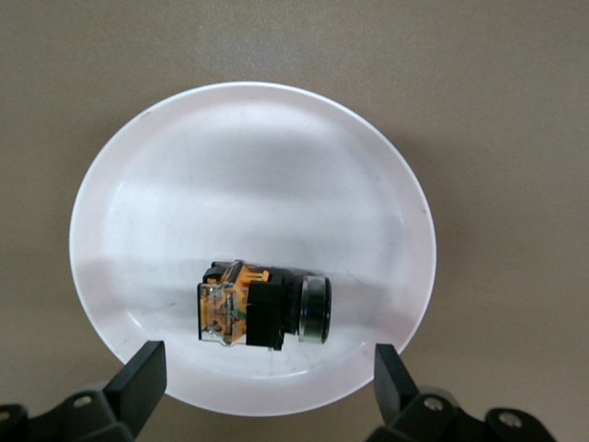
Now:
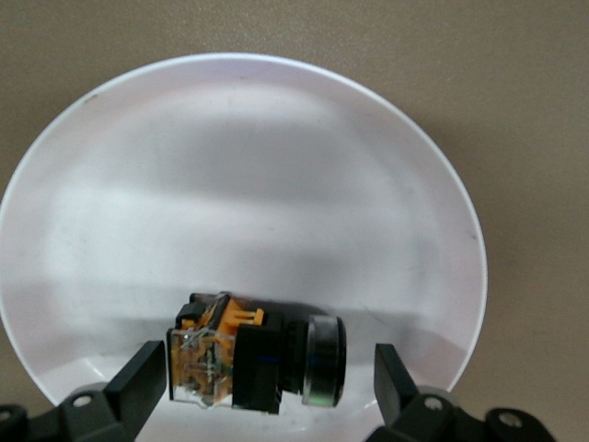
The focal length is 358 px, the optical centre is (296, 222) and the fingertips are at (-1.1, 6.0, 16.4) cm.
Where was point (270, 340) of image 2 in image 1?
[274, 292]
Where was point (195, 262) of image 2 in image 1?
[216, 237]
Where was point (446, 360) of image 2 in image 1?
[408, 309]
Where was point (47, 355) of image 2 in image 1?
[104, 311]
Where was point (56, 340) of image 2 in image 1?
[110, 299]
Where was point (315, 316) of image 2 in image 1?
[308, 276]
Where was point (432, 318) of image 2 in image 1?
[396, 276]
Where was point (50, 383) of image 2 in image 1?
[107, 333]
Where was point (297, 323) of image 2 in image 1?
[294, 281]
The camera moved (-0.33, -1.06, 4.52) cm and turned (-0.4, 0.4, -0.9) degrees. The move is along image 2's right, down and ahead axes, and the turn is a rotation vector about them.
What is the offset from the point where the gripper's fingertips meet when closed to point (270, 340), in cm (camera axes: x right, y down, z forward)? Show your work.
Match in image 1: (274, 292)
Lens distortion: small
Corrected for the turn = (274, 292) rotated by (0.4, -0.4, 0.9) degrees = (270, 289)
Shift in y = 289 − 340 = -51 px
Pixels from centre = 289 − 222 = 67 px
Depth = (focal length × move down − pixels from centre × move ahead) / shift = (358 × (-1.06) − 67 × 4.52) / (-51) = (-379.48 − 302.84) / (-51) = -682.32 / (-51) = 13.4 cm
Right of the camera = (x − centre x) × depth / focal length = (270 − 296) × 13.4 / 358 = -1.0 cm
Down from the camera = (y − centre y) × depth / focal length = (340 − 222) × 13.4 / 358 = 4.4 cm
Offset = (right, down, depth) − fingertips = (-1.0, 4.4, 13.4) − (-1.1, 6.0, 16.4) = (0.1, -1.6, -3.0) cm
Would the fingertips close on that exact spot? no
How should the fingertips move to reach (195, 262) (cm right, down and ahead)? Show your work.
Match in image 1: (216, 237)
Lens distortion: small
Corrected for the turn = (216, 237) rotated by (0.4, -0.4, 0.9) degrees = (213, 233)
Shift in y = 233 − 262 = -29 px
Pixels from centre = 233 − 222 = 11 px
Depth = (focal length × move down − pixels from centre × move ahead) / shift = (358 × (-1.06) − 11 × 4.52) / (-29) = (-379.48 − 49.72) / (-29) = -429.2 / (-29) = 14.8 cm
Right of the camera = (x − centre x) × depth / focal length = (195 − 296) × 14.8 / 358 = -4.2 cm
Down from the camera = (y − centre y) × depth / focal length = (262 − 222) × 14.8 / 358 = 1.7 cm
Offset = (right, down, depth) − fingertips = (-4.2, 1.7, 14.8) − (-1.1, 6.0, 16.4) = (-3.1, -4.3, -1.6) cm
Would the fingertips close on that exact spot? no
